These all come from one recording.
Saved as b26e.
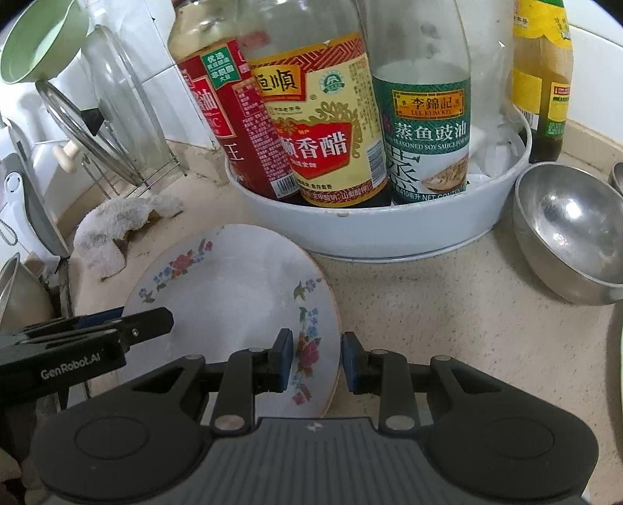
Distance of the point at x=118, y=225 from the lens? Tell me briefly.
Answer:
Estimated at 29.4 cm.
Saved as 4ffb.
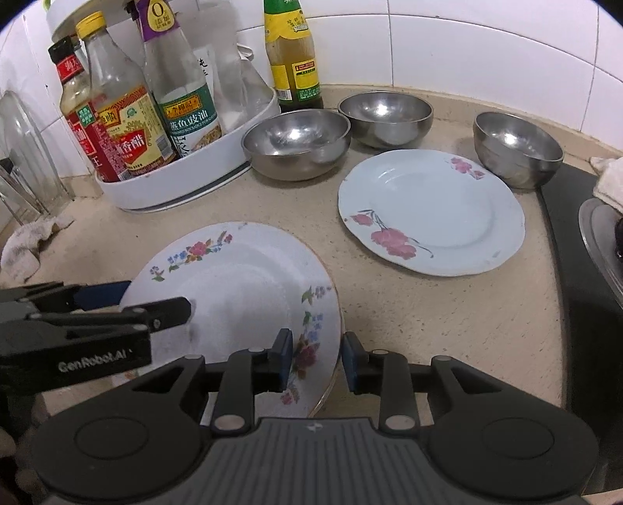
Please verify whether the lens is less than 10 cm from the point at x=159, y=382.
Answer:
Yep
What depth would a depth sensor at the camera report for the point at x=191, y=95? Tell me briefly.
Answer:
It's roughly 25.0 cm from the lens.
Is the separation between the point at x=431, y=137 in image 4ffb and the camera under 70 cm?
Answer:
Yep
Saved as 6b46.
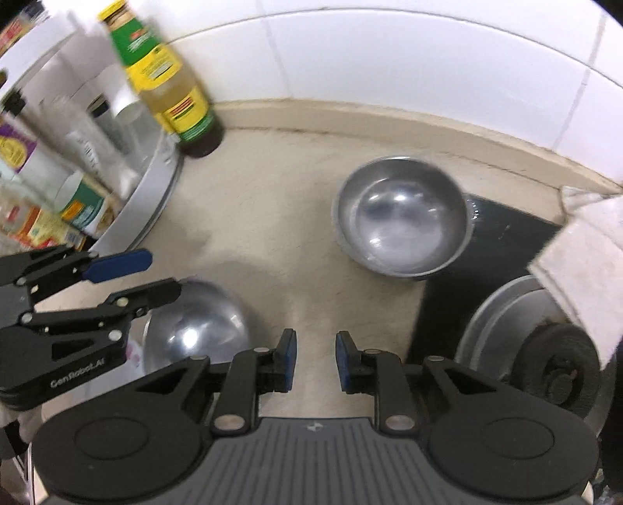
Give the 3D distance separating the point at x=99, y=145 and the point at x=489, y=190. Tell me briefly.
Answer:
About 47.3 cm, straight-line.
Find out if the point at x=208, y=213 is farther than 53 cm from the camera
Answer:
Nope
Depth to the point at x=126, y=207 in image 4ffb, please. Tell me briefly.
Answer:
It's 31.3 cm away.
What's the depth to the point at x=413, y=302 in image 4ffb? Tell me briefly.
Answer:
Close to 20.0 cm.
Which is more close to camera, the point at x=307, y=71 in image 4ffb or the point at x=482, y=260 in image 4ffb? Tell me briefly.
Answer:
Closer: the point at x=482, y=260 in image 4ffb
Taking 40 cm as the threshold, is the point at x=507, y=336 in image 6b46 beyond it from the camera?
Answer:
Nope
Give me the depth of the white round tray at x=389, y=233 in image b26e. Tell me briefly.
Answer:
Around 17.3 cm.
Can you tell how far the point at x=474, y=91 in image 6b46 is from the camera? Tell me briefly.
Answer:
About 22.0 cm from the camera.
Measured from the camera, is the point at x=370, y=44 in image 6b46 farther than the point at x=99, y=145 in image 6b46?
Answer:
Nope
